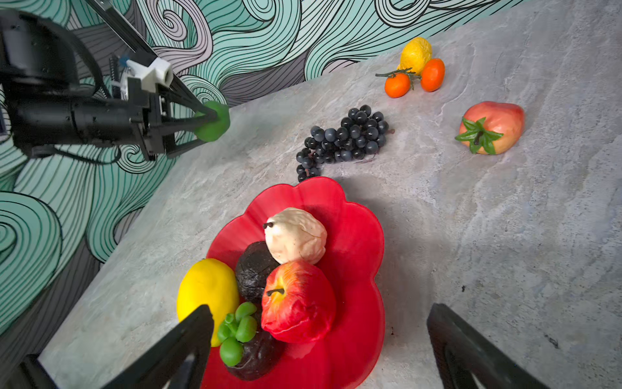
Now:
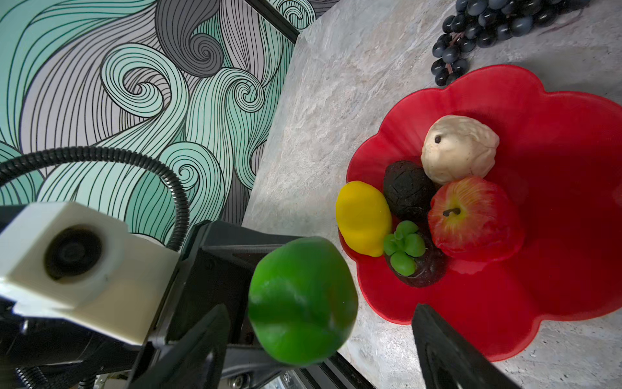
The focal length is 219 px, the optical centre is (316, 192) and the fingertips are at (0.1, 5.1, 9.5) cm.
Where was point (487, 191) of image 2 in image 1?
[303, 273]
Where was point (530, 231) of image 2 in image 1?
[341, 311]
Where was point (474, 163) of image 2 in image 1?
[302, 248]
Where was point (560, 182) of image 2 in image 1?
[357, 268]
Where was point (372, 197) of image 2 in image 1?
[221, 276]
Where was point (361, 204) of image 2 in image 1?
[207, 283]
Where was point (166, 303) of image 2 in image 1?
out of view
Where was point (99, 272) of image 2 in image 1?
out of view
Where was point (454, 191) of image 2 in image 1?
[280, 272]
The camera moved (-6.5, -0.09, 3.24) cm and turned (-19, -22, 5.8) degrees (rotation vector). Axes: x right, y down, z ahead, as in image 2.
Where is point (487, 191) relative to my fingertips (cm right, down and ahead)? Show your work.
Match in image 1: (303, 273)
Lens distortion: small
Without the rotation = (303, 273) rotated by (19, 22, -5.8) degrees = (393, 195)
Shift in x = 393 - 487 = -94 px
Pixels from centre = 393 - 316 = 77 px
Depth = (focal length * move right - pixels from centre * move ahead) / shift = (219 * (-6.5) - 77 * 3.24) / (-94) = (-1423.5 - 249.48) / (-94) = -1672.98 / (-94) = 17.8 cm
Right of the camera = (x - centre x) * depth / focal length = (487 - 316) * 17.8 / 219 = 13.9 cm
Down from the camera = (y - centre y) * depth / focal length = (191 - 192) * 17.8 / 219 = -0.1 cm
Offset = (right, down, depth) - fingertips = (13.9, -0.1, 17.8) - (0.1, 5.1, 9.5) = (13.8, -5.2, 8.3) cm
If I closed now, would that point be between the fingertips? no
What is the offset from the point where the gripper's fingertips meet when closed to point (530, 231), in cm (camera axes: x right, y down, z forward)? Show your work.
Match in image 1: (341, 311)
Lens distortion: small
Without the rotation = (341, 311) rotated by (19, 22, -5.8) degrees = (436, 230)
Shift in x = 436 - 530 = -94 px
Pixels from centre = 436 - 316 = 120 px
Depth = (focal length * move right - pixels from centre * move ahead) / shift = (219 * (-6.5) - 120 * 3.24) / (-94) = (-1423.5 - 388.8) / (-94) = -1812.3 / (-94) = 19.3 cm
Right of the camera ~ 19.0 cm
Down from the camera ~ 3.3 cm
Offset = (right, down, depth) - fingertips = (19.0, 3.3, 19.3) - (0.1, 5.1, 9.5) = (18.9, -1.8, 9.8) cm
If I closed now, would that point be between the fingertips? no
